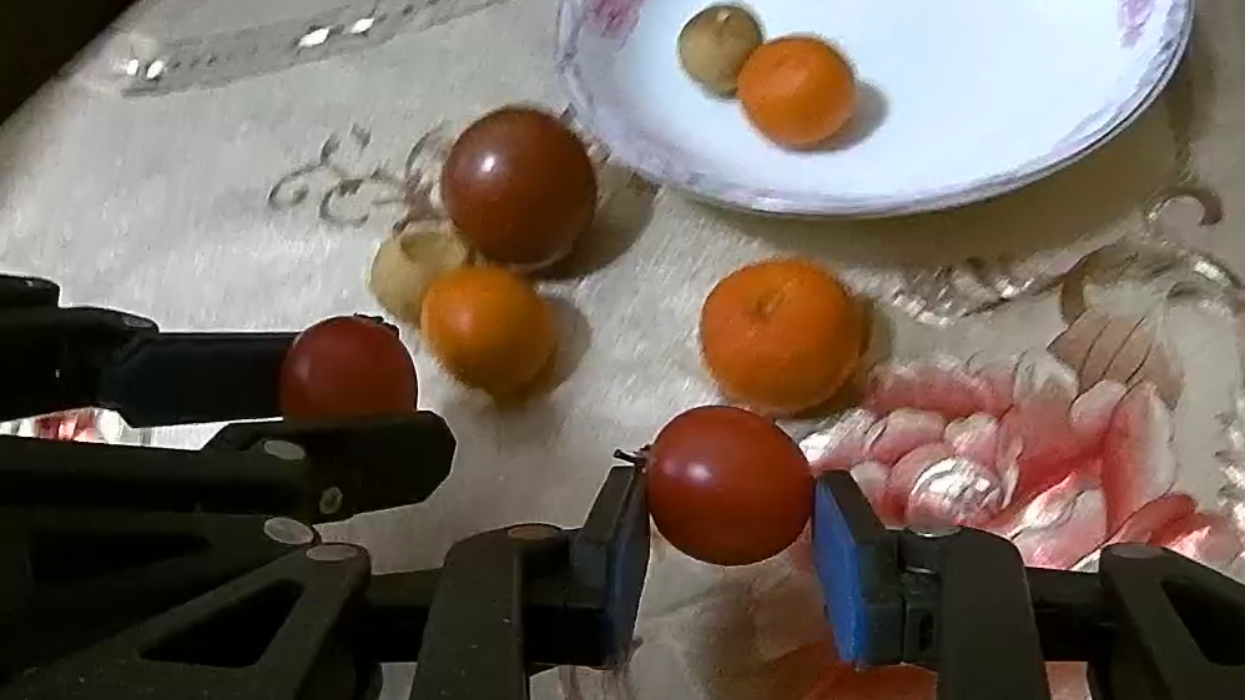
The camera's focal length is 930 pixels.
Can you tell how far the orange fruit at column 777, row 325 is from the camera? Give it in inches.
7.4 in.
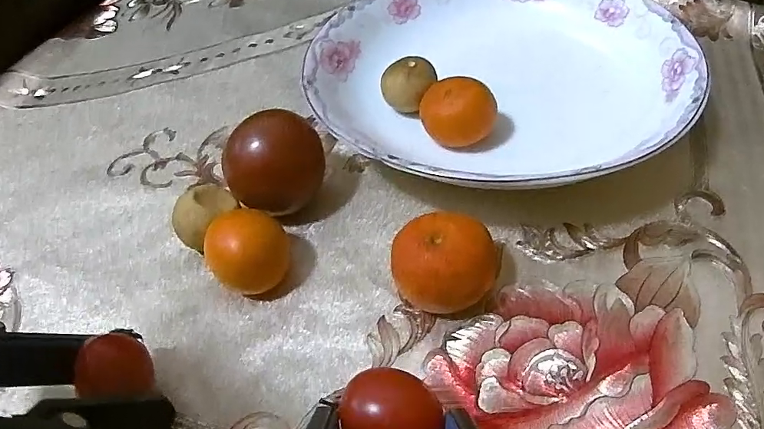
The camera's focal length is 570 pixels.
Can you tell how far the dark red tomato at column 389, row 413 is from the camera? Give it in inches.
5.2 in.
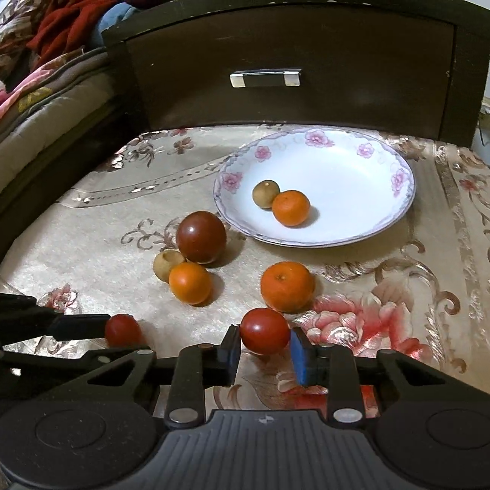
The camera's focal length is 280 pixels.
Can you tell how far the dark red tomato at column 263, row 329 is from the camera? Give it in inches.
5.2 in.
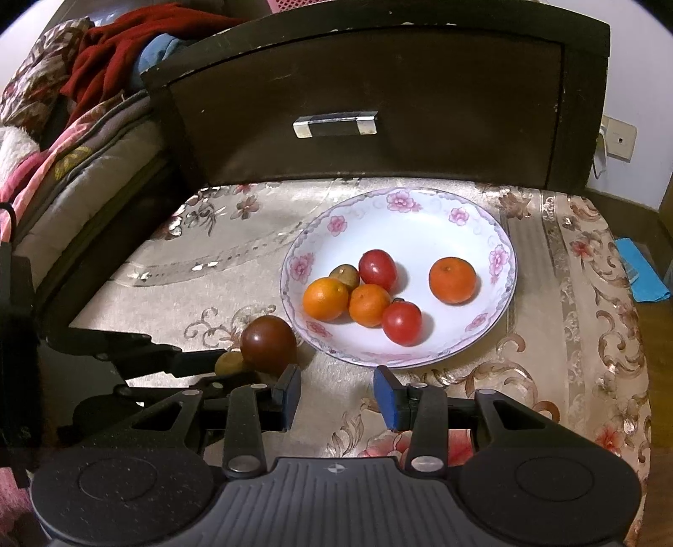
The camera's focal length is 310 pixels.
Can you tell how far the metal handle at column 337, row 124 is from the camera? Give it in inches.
10.9 in.
